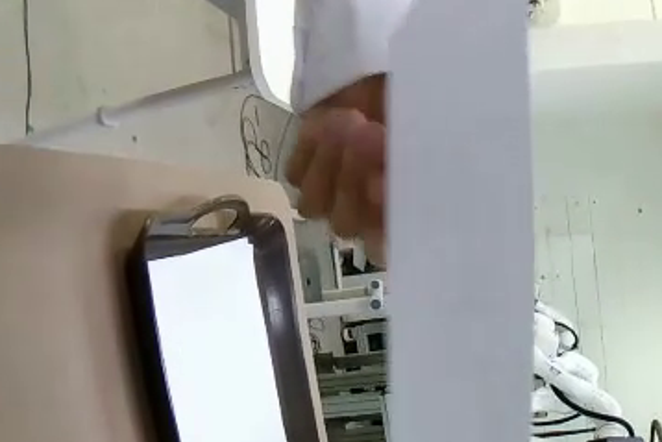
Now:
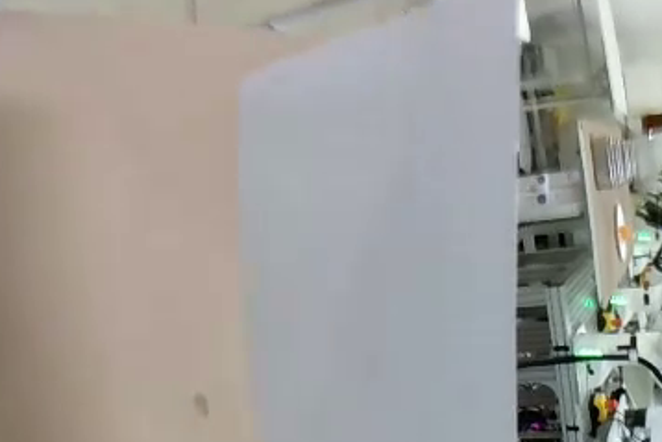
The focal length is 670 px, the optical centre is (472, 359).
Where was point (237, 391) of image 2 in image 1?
out of view
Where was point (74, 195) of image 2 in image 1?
out of view
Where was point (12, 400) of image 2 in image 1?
out of view
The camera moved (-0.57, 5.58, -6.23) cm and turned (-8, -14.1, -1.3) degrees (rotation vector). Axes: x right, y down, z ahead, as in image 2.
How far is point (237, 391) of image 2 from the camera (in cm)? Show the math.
Match in image 1: out of view, so can't triangulate
Depth by eye: about 42.0 cm
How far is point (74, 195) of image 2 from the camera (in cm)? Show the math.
Match in image 1: out of view, so can't triangulate
Depth by eye: about 29.8 cm
